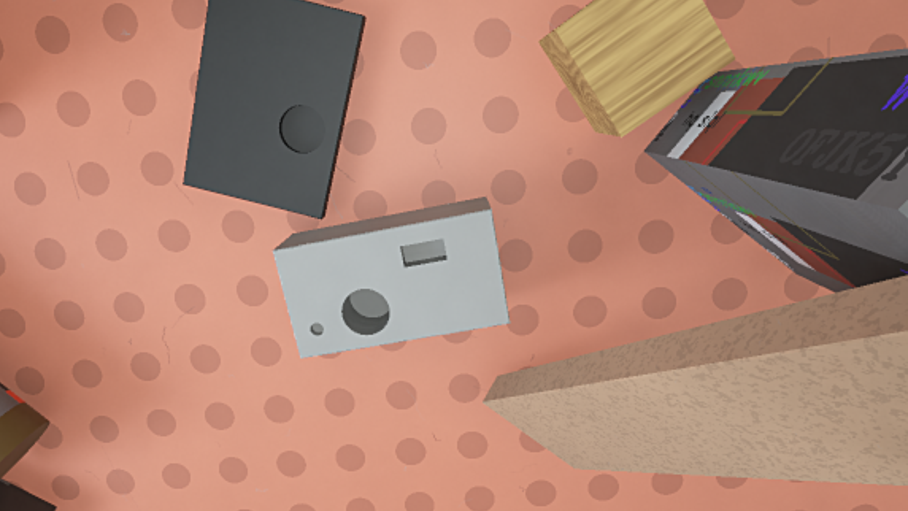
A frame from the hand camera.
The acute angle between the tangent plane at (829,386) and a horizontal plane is 55 deg.
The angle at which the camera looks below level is 77 deg.
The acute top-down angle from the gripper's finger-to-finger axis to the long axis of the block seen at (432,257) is 11 deg.
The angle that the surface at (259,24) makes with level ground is 0 deg.
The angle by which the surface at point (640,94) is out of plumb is 90 deg.
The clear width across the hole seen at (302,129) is 2 cm.
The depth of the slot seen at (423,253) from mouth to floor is 1 cm.
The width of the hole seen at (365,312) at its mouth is 2 cm.
